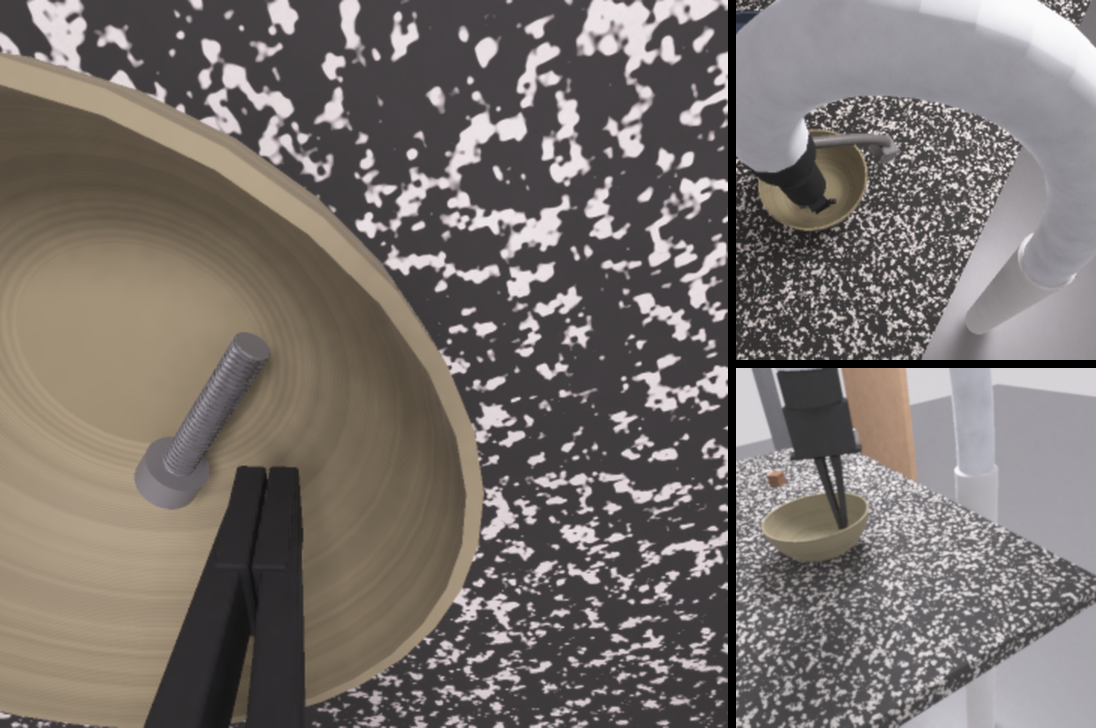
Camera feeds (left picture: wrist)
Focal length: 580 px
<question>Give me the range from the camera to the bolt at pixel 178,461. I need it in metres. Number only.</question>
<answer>0.156</answer>
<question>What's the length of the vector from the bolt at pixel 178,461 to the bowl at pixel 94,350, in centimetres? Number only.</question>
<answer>3.8</answer>
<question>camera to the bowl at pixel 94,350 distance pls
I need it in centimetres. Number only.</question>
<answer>15.5</answer>
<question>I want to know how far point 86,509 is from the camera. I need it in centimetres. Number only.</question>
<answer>17.4</answer>
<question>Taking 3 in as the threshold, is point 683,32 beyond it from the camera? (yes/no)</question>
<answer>Yes.</answer>
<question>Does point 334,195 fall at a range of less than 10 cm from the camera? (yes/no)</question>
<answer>No.</answer>
